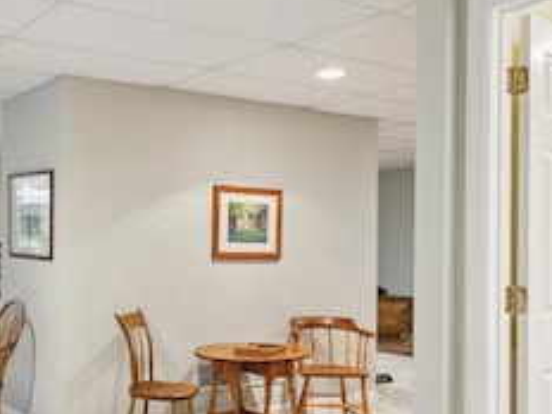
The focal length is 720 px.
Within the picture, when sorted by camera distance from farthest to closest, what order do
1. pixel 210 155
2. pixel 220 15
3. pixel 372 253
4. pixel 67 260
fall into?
pixel 372 253
pixel 210 155
pixel 67 260
pixel 220 15

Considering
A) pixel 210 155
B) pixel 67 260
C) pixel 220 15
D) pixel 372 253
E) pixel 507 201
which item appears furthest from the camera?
pixel 372 253

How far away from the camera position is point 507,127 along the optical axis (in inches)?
107

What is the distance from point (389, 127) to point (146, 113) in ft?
8.52

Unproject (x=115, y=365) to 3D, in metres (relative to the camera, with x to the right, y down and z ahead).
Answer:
(-1.07, 1.05, 4.64)

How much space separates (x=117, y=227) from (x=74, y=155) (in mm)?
547

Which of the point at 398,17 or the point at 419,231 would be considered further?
the point at 398,17

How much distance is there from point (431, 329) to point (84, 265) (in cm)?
251

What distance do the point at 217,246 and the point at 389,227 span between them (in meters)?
5.64

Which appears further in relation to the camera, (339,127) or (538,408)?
(339,127)

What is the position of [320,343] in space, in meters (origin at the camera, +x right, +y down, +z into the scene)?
(0.32, 1.09, 5.79)

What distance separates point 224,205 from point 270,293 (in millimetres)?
803

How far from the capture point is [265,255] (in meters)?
5.52

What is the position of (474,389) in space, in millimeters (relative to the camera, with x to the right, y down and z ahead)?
(669, 639, 2613)

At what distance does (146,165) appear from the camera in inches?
191

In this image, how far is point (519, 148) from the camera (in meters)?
2.75

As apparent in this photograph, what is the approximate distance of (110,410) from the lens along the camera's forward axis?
15.0 ft

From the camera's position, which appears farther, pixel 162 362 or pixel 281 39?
pixel 162 362

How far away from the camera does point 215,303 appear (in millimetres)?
5211

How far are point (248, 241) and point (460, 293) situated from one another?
286 centimetres

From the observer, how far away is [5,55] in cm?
398

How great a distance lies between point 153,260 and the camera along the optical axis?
486cm

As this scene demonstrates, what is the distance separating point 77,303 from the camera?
4444 mm
